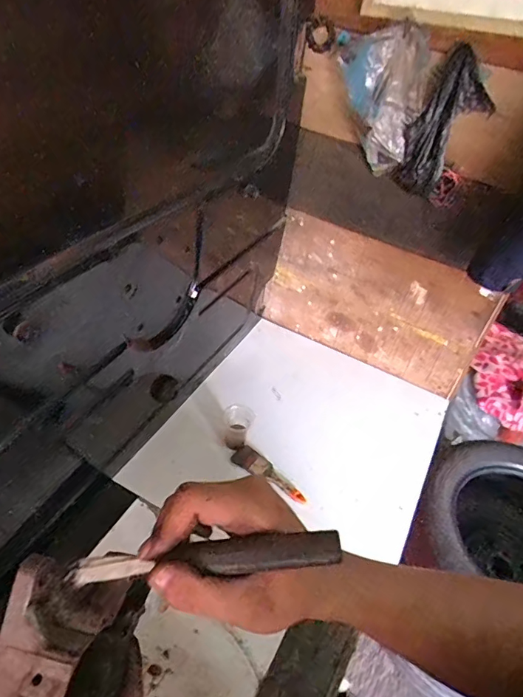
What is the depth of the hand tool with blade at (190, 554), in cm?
26.8
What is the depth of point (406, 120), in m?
0.859
